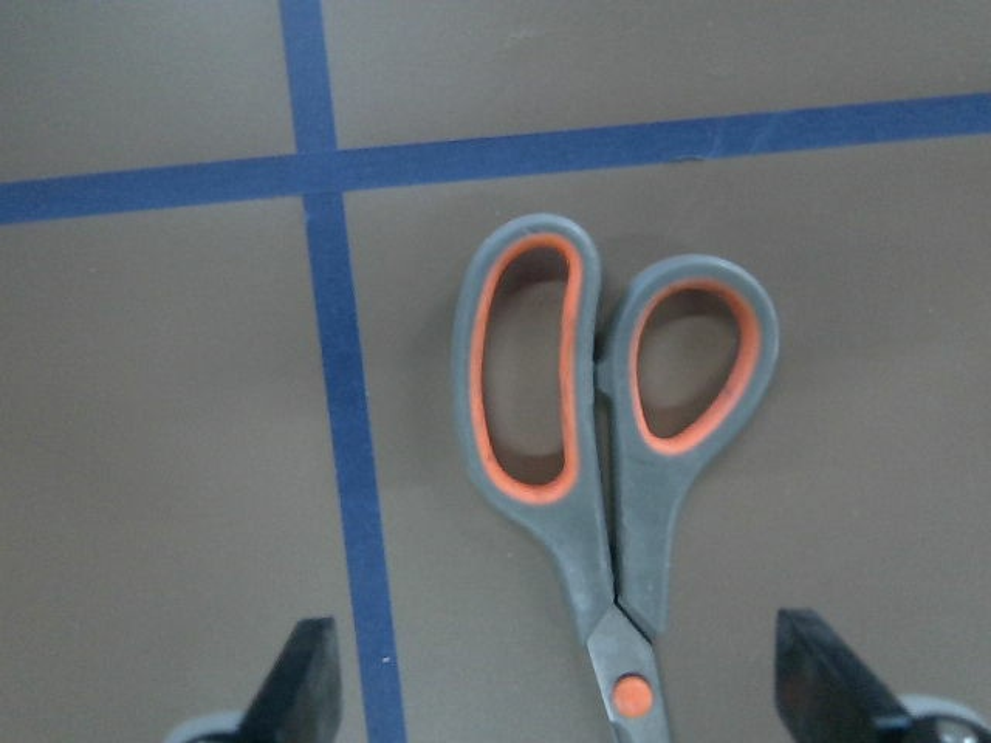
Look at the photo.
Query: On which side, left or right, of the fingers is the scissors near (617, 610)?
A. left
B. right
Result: B
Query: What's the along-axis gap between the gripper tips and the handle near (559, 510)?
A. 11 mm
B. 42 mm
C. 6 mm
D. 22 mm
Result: D
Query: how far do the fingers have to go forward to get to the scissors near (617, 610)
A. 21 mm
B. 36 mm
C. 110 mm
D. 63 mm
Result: A
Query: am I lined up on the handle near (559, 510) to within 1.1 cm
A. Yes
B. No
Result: B
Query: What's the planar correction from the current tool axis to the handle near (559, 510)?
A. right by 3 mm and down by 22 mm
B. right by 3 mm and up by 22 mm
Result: B
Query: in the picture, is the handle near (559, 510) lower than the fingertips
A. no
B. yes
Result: A
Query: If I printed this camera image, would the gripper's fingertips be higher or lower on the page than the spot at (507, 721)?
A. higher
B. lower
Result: A
